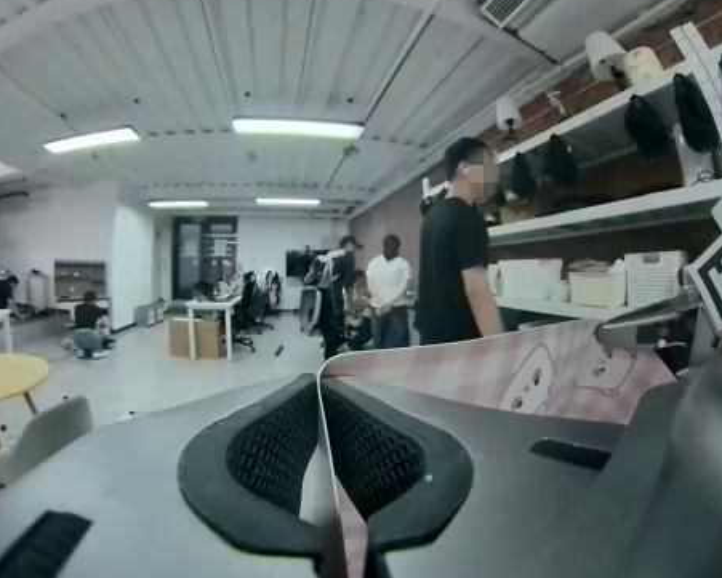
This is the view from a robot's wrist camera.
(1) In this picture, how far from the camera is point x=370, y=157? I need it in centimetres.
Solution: 332.7 cm
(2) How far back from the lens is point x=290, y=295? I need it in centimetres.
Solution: 535.9 cm
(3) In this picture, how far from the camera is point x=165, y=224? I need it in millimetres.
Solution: 4278 mm
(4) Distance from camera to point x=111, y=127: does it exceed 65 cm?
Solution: yes
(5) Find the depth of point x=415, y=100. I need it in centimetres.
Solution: 203.2 cm
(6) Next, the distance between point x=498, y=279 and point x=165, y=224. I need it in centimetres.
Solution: 614.9 cm
